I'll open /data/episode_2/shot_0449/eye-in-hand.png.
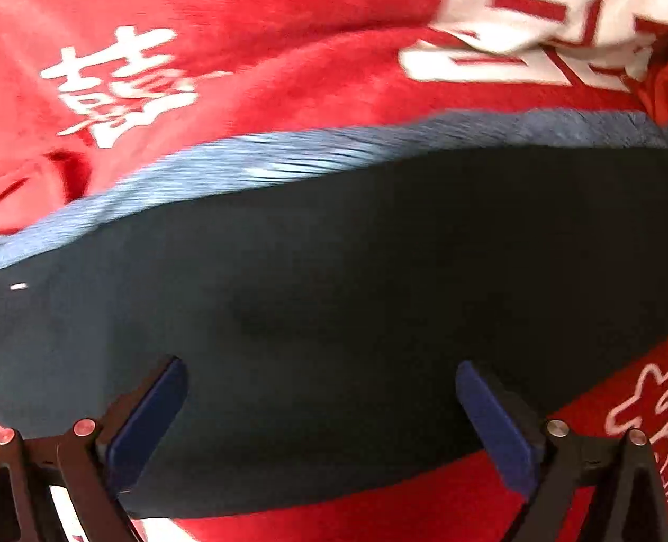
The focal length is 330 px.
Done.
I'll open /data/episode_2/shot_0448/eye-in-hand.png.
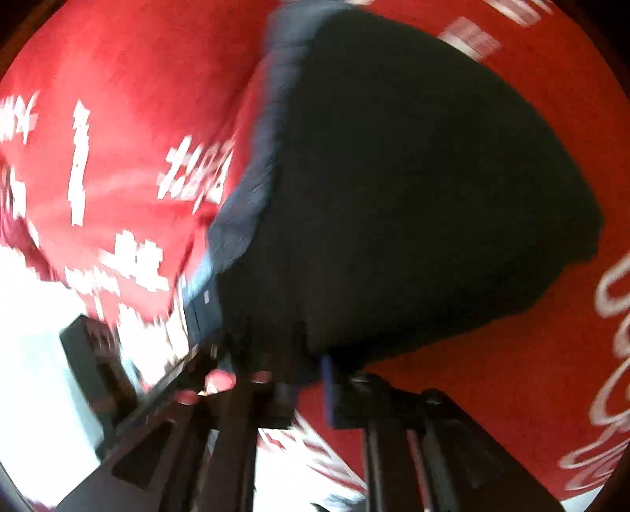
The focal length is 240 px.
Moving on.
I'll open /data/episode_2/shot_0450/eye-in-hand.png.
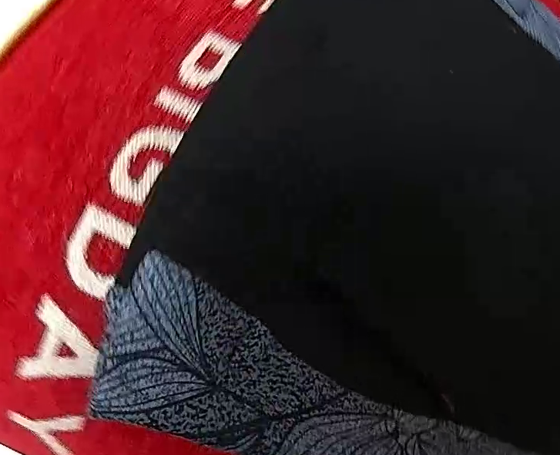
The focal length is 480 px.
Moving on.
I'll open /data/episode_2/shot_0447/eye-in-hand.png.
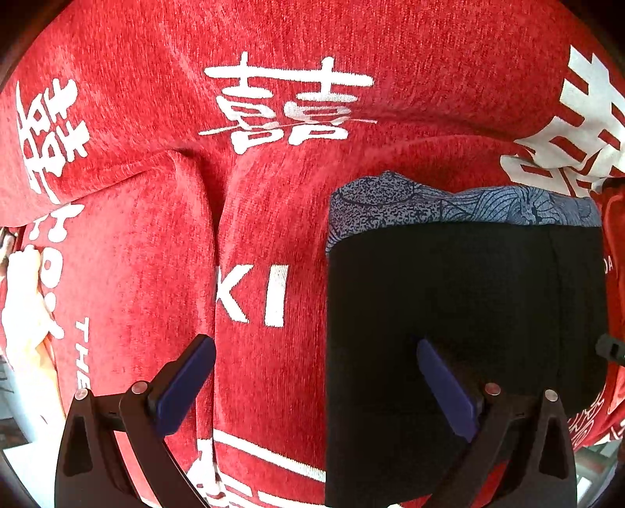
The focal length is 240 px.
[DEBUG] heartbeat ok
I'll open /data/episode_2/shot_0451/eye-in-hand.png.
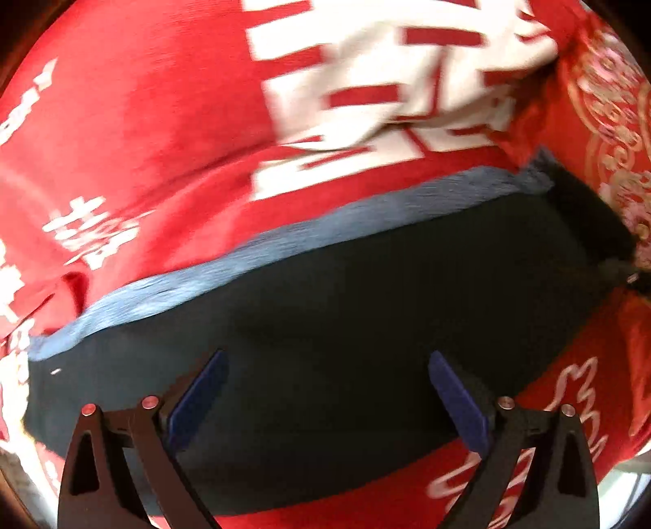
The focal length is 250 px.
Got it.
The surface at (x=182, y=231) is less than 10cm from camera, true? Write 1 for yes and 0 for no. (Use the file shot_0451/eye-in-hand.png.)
0
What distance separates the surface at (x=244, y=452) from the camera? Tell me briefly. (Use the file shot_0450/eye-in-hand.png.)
Close to 12.3cm.
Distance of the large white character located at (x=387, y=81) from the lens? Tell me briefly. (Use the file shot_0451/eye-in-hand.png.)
It's 17.7cm away.
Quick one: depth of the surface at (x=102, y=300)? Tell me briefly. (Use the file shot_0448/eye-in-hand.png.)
Looks like 78.9cm.
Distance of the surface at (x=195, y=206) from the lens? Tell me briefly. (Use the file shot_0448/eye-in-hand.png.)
39.3cm.
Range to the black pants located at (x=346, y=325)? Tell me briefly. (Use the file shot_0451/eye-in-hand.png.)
I'd say 15.1cm.
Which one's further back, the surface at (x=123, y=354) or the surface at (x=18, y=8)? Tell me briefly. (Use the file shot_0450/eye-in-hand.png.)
Looks like the surface at (x=18, y=8).
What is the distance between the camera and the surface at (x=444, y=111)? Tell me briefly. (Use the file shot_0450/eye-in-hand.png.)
21.1cm.
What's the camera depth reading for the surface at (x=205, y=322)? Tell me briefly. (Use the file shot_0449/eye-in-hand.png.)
The depth is 15.2cm.
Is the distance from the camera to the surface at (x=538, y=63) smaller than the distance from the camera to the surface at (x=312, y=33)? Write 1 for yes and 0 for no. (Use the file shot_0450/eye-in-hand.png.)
0
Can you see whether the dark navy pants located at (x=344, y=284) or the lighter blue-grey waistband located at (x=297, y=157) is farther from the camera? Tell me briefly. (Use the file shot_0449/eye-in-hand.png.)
It would be the lighter blue-grey waistband.
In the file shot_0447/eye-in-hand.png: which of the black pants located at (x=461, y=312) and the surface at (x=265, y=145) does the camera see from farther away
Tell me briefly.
That would be the surface at (x=265, y=145).
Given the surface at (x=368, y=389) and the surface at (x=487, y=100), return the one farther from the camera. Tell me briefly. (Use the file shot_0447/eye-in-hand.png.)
The surface at (x=487, y=100) is farther.
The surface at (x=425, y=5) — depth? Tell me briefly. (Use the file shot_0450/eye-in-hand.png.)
Around 23.4cm.
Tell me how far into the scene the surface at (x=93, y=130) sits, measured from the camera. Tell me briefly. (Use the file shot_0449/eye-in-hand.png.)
It's 25.2cm away.
